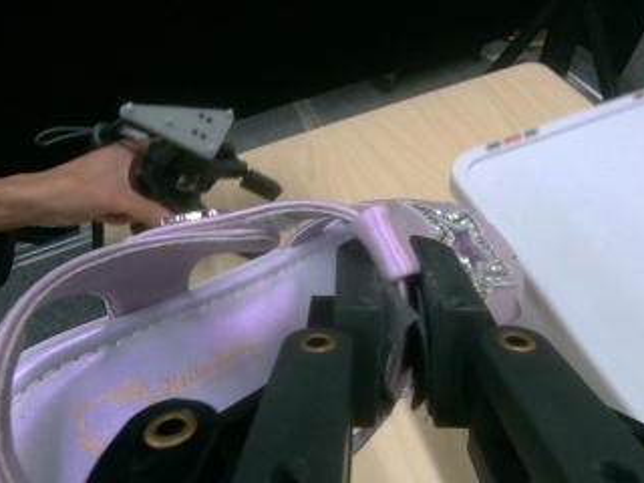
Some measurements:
Prompt: Which has the lower depth value, point (308,53) or point (45,381)?
Response: point (45,381)

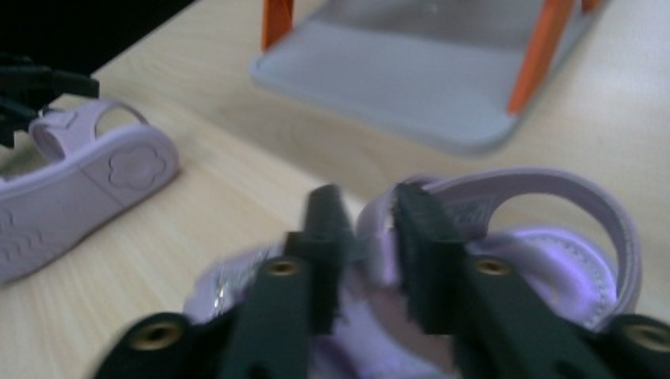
Prompt: Which has the lower depth value, point (127,114) or point (572,35)?
Response: point (572,35)

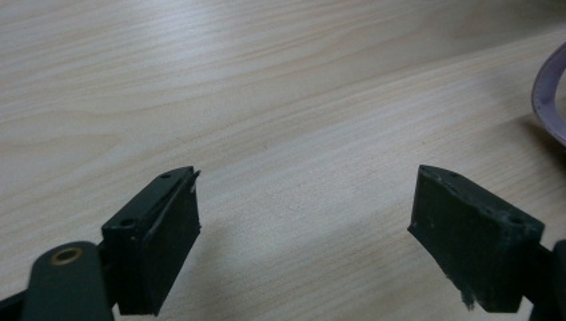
Prompt: Which has the lower depth value, point (107,189) or point (262,40)?
Response: point (107,189)

